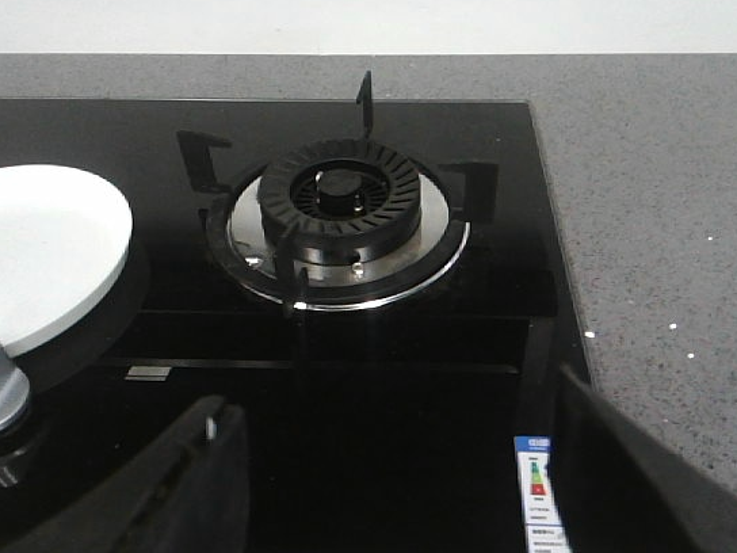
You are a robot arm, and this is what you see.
Is the spot at pixel x=519, y=100 more than 300 mm from where the picture was taken? Yes or no?
Yes.
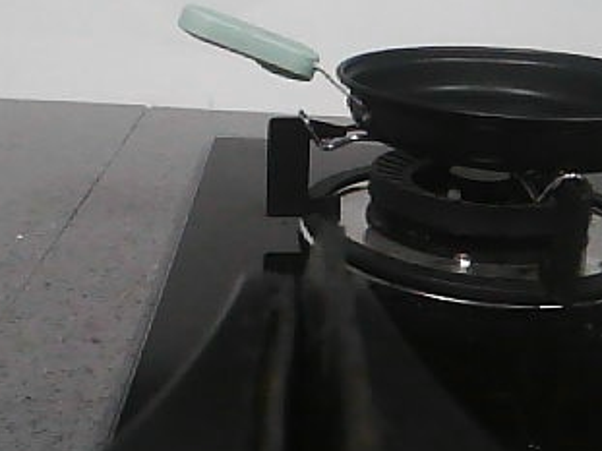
Is the spot at pixel x=244, y=97 more than 1000 mm from where the picture was taken? Yes or no?
No.
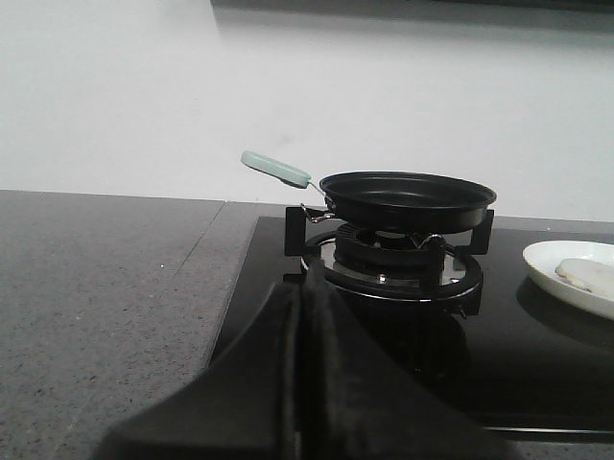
Is the spot at pixel x=423, y=149 more than 1300 mm from where the picture was taken? Yes or no?
No.
